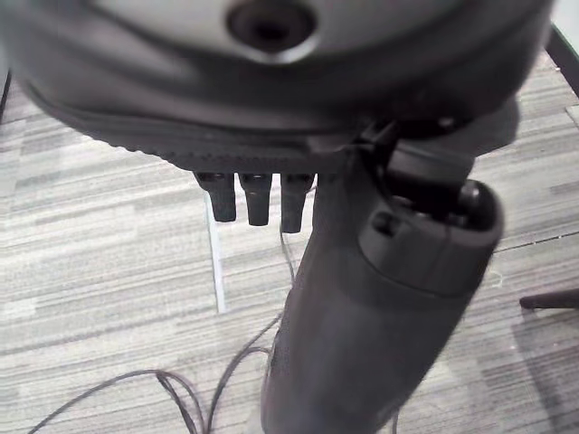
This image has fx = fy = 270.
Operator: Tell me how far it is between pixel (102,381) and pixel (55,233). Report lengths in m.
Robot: ~0.378 m
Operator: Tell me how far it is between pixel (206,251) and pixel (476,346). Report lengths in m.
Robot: ~0.621 m
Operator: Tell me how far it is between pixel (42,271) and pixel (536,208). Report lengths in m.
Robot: ~1.200 m
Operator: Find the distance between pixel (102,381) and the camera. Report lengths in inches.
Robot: ~22.0 in
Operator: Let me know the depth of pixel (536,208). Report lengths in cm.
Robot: ~66.8 cm
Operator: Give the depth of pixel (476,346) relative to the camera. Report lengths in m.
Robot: ~0.572 m
